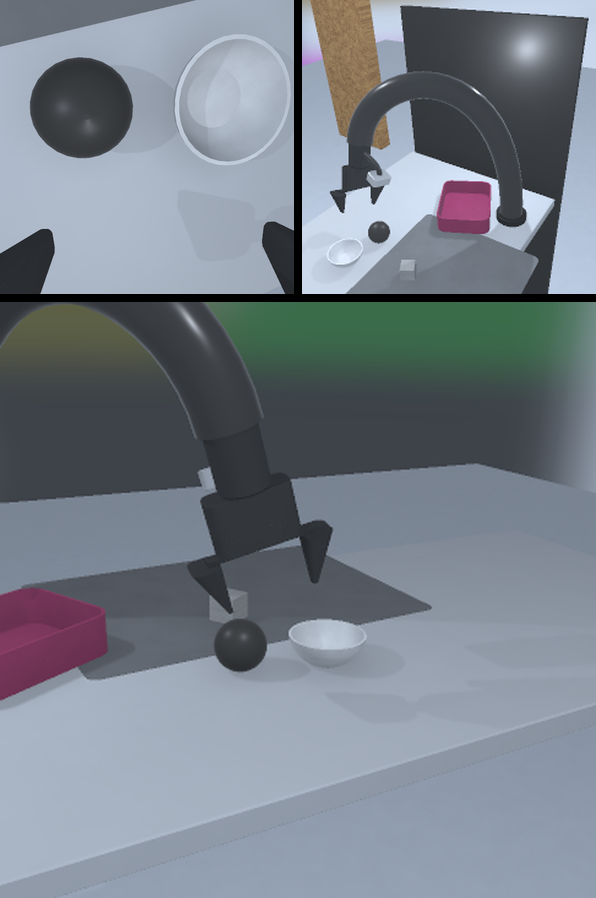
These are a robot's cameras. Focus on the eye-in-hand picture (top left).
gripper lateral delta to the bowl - Right: 66 mm.
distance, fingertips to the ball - 73 mm.
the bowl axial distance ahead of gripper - 126 mm.
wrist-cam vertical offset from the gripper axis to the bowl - Up: 35 mm.
